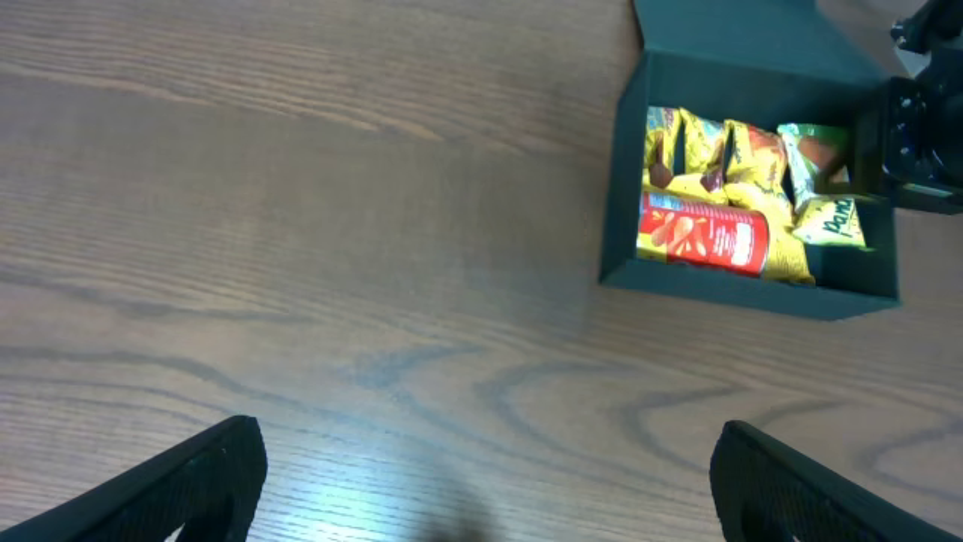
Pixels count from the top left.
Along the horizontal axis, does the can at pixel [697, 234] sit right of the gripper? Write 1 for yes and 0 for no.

1

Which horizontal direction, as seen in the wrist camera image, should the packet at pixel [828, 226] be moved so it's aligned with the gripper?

left

